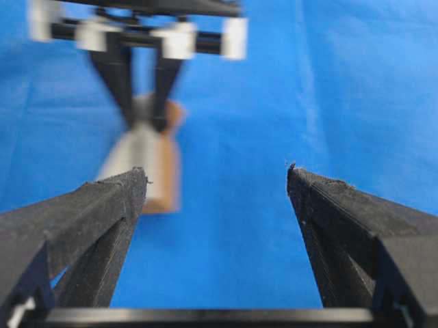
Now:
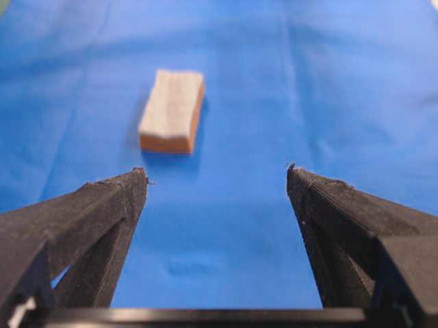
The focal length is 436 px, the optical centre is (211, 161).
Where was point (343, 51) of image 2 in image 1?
[378, 31]
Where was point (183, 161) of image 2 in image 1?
[165, 225]
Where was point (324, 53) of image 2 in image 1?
[353, 36]
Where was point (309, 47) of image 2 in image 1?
[331, 27]
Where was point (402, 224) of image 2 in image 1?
on the gripper
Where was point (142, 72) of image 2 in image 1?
hidden
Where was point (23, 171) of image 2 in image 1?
out of view
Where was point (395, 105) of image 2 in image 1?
out of view
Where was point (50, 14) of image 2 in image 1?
out of view
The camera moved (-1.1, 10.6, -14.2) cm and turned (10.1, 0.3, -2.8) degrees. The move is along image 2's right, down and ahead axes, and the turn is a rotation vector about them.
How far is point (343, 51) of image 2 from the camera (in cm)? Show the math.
In image 1: (378, 31)
Lens distortion: small
Without the rotation = (378, 31) rotated by (-10.1, -0.3, 2.8) degrees = (374, 119)
Shift in y = 119 - 51 = 68 px
Pixels from centre = 119 - 161 = -42 px
Depth = (focal length * move down - pixels from centre * move ahead) / shift = (436 * 10.6 - (-42) * (-14.2)) / 68 = (4621.6 - 596.4) / 68 = 4025.2 / 68 = 59.2 cm
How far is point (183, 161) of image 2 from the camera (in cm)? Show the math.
In image 1: (165, 225)
Lens distortion: small
Without the rotation = (165, 225) rotated by (-10.1, -0.3, 2.8) degrees = (156, 304)
Shift in y = 304 - 161 = 143 px
Pixels from centre = 304 - 161 = 143 px
Depth = (focal length * move down - pixels from centre * move ahead) / shift = (436 * 10.6 - 143 * (-14.2)) / 143 = (4621.6 - (-2030.6)) / 143 = 6652.2 / 143 = 46.5 cm
